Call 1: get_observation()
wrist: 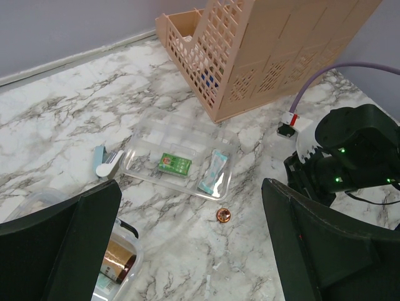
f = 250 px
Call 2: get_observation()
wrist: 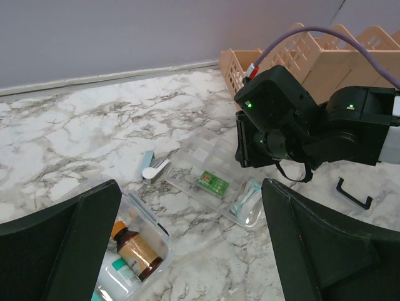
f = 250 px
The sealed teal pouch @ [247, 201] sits 48.9 centimetres from the camera.
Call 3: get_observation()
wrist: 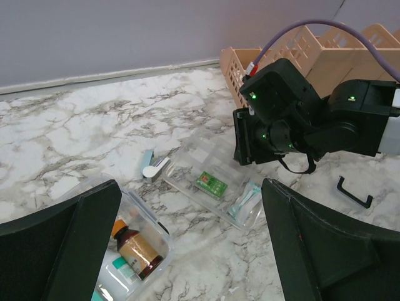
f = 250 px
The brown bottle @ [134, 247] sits 37.5 centimetres from the camera.
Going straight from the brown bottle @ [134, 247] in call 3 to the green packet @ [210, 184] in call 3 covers 18.2 centimetres.
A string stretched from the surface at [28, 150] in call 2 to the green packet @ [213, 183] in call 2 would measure 37.4 centimetres.
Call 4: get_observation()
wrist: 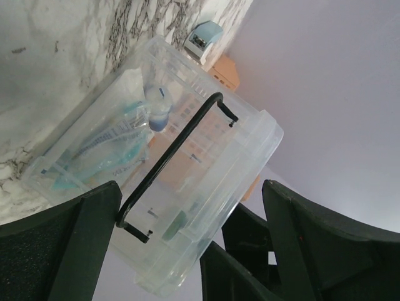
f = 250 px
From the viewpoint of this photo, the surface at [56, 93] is 14.1 centimetres away.
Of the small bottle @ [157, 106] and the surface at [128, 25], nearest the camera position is the surface at [128, 25].
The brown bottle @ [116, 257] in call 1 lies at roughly 34.7 centimetres from the camera.
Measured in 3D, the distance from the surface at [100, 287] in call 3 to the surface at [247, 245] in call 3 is 25.3 centimetres.
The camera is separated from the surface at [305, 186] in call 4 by 107.7 centimetres.
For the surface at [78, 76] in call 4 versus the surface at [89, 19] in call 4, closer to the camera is the surface at [89, 19] in call 4.
